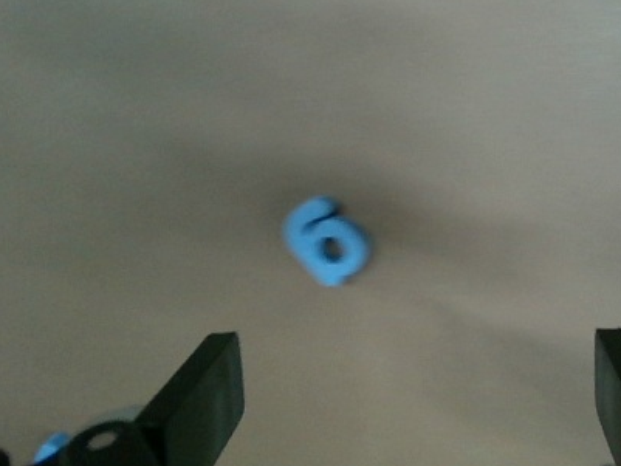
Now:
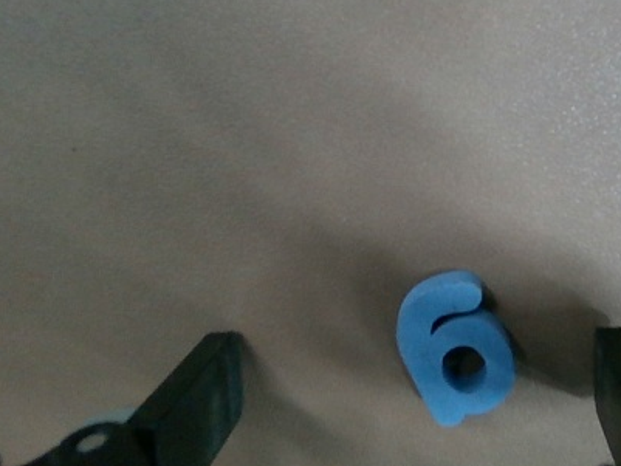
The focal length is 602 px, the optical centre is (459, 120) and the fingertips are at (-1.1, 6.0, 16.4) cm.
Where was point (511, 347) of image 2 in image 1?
[361, 233]
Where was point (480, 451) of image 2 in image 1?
[357, 299]
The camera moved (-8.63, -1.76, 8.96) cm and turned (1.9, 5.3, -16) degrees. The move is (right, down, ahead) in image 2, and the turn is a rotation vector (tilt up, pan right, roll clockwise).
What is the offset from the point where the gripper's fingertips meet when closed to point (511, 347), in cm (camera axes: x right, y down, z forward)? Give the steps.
Match in image 1: (361, 233)
Lens distortion: small
Without the rotation = (361, 233) rotated by (-1.9, -5.3, 16) degrees = (271, 216)
Disparity in x = 271 - 511 = -240 px
Pixels from centre = 271 - 459 = -188 px
Depth = (focal length * move right - pixels from centre * move ahead) / disparity = (602 * (-8.63) - (-188) * 8.96) / (-240) = (-5195.26 - (-1684.48)) / (-240) = -3510.78 / (-240) = 14.6 cm
Right of the camera = (x - centre x) * depth / focal length = (511 - 459) * 14.6 / 602 = 1.3 cm
Down from the camera = (y - centre y) * depth / focal length = (347 - 120) * 14.6 / 602 = 5.5 cm
Offset = (right, down, depth) - fingertips = (1.3, 5.5, 14.6) - (-1.1, 6.0, 16.4) = (2.4, -0.5, -1.8) cm
Between the fingers? maybe
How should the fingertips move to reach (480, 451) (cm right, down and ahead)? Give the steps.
Match in image 1: (357, 299)
Lens distortion: small
Without the rotation = (357, 299) rotated by (-1.9, -5.3, 16) degrees = (248, 281)
Disparity in x = 248 - 480 = -232 px
Pixels from centre = 248 - 459 = -211 px
Depth = (focal length * move right - pixels from centre * move ahead) / disparity = (602 * (-8.63) - (-211) * 8.96) / (-232) = (-5195.26 - (-1890.56)) / (-232) = -3304.7 / (-232) = 14.2 cm
Right of the camera = (x - centre x) * depth / focal length = (480 - 459) * 14.2 / 602 = 0.5 cm
Down from the camera = (y - centre y) * depth / focal length = (451 - 120) * 14.2 / 602 = 7.8 cm
Offset = (right, down, depth) - fingertips = (0.5, 7.8, 14.2) - (-1.1, 6.0, 16.4) = (1.6, 1.8, -2.2) cm
Between the fingers? maybe
